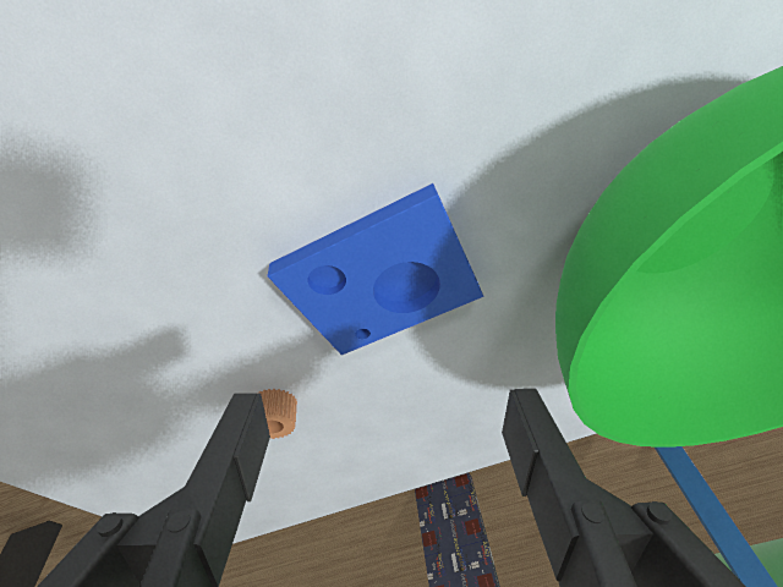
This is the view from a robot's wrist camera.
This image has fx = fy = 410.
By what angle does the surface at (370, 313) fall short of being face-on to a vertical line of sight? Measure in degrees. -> 0
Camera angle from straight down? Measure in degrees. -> 42
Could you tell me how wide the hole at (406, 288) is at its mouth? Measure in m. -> 0.034
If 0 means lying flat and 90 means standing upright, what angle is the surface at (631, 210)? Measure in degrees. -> 74
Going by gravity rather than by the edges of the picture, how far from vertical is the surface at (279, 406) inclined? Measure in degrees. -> 1
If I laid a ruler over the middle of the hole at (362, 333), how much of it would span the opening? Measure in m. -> 0.008
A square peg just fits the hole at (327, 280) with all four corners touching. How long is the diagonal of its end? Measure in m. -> 0.018
